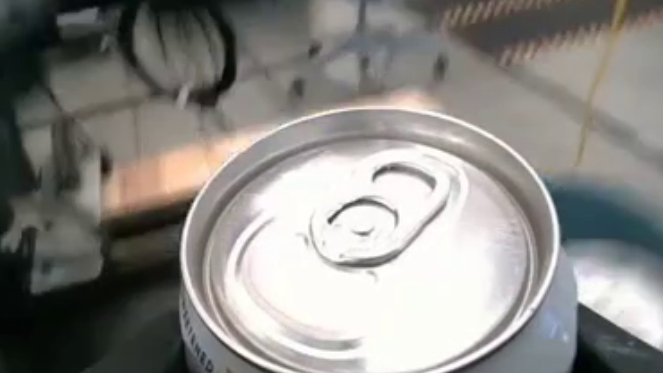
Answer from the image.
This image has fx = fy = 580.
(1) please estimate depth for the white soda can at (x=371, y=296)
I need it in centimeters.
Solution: ~7.6 centimeters.
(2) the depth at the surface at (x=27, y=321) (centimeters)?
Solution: ~39.0 centimeters.
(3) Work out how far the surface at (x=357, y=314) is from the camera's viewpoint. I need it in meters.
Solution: ~0.075 meters.
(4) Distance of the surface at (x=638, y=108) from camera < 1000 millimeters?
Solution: No.
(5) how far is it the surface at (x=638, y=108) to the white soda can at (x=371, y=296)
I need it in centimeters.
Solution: ~254.3 centimeters.
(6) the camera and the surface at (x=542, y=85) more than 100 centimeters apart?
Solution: Yes.
